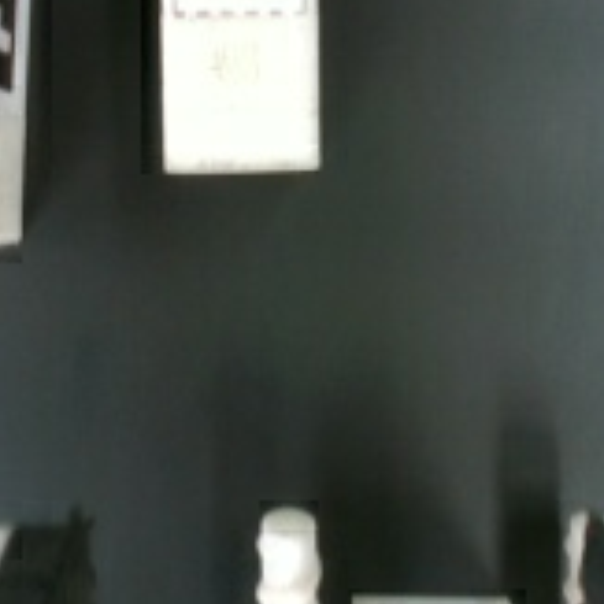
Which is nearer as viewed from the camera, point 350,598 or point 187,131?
point 187,131

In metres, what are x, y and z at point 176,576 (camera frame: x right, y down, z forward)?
(-0.032, 0.039, 0.150)

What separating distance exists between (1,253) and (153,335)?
0.127ft

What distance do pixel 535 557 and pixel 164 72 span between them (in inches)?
4.44

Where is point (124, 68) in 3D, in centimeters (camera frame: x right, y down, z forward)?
(-4.4, -3.2, 14.2)

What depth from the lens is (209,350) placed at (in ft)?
0.481

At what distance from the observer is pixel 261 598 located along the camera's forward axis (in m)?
0.135

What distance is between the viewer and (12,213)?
5.45 inches

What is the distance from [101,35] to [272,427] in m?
0.069

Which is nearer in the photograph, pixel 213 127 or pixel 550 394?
pixel 213 127

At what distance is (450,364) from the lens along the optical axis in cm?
14.9

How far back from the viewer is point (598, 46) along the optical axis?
0.145 metres

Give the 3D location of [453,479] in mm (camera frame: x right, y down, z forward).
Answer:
(38, 25, 150)

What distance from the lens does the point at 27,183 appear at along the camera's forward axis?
14.3 centimetres

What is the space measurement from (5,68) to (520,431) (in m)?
0.133

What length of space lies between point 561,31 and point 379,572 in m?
0.088

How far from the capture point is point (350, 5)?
143 millimetres

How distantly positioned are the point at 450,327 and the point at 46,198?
0.335ft

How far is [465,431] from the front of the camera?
150 mm

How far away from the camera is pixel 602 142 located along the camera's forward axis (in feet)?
0.480

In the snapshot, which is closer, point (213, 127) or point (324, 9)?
point (213, 127)
